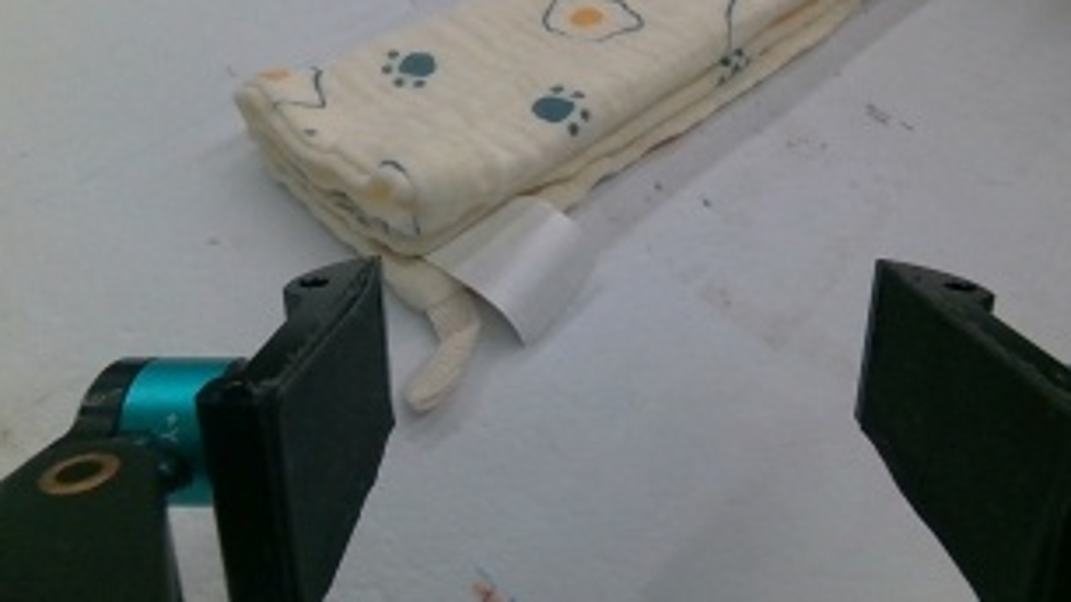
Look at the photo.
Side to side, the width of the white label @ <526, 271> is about 1in.
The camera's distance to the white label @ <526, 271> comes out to 7in.
